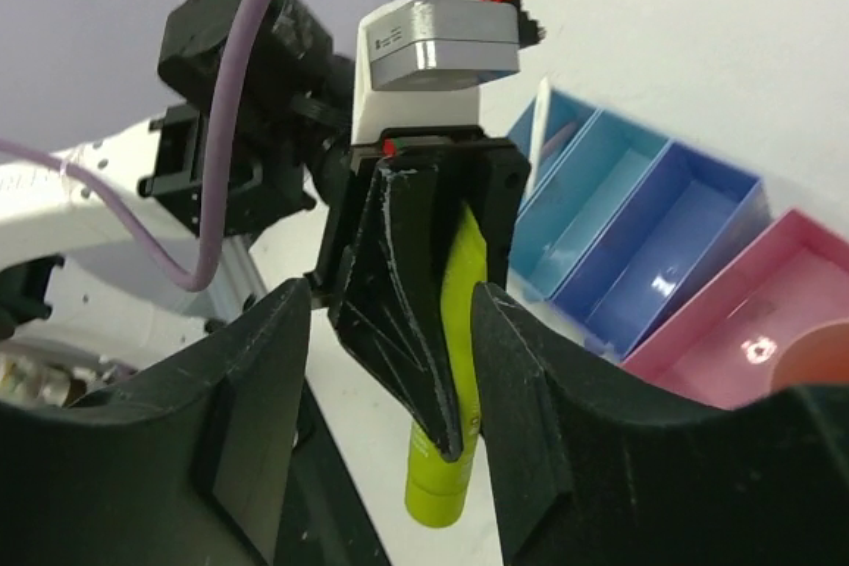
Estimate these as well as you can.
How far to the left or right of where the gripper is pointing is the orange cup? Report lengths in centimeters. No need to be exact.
From here, 25 cm right.
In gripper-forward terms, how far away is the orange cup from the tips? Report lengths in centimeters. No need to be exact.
7 cm along the approach axis.
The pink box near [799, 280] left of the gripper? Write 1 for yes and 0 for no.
0
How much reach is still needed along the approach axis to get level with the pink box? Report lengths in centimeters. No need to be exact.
I'd say 16 cm.
